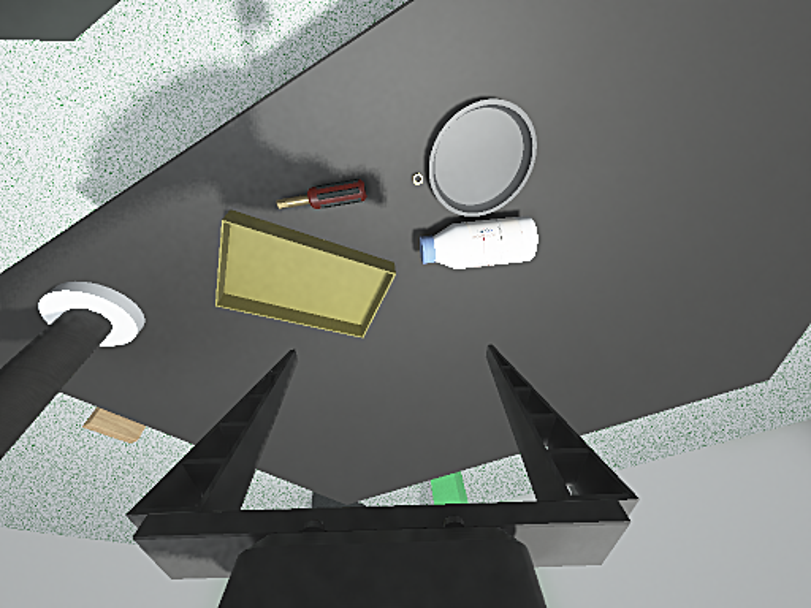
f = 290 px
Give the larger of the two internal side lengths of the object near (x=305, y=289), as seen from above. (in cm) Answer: 17.9
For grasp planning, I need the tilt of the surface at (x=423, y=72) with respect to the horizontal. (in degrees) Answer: 0
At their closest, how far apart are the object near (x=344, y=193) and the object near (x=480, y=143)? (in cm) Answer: 6.4
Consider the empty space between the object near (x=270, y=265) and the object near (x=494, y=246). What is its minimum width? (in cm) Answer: 3.4
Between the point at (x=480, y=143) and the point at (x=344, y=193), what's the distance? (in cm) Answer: 14.0
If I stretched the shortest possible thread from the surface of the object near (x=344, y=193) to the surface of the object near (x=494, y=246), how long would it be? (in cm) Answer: 7.0
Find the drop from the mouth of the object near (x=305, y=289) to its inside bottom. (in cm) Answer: 2.3
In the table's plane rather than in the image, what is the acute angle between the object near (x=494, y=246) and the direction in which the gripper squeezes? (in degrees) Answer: 3
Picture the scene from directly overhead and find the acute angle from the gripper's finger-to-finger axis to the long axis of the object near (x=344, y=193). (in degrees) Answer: 7
